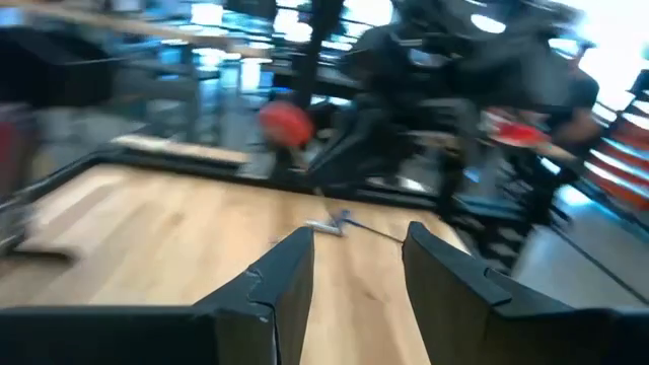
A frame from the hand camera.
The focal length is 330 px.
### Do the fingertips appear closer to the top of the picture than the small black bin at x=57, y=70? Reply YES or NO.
NO

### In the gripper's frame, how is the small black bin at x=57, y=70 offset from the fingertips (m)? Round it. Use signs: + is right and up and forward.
-0.22, 0.05, 0.17

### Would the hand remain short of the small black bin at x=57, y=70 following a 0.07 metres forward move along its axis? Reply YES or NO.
YES

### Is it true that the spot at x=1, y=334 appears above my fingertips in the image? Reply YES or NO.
NO

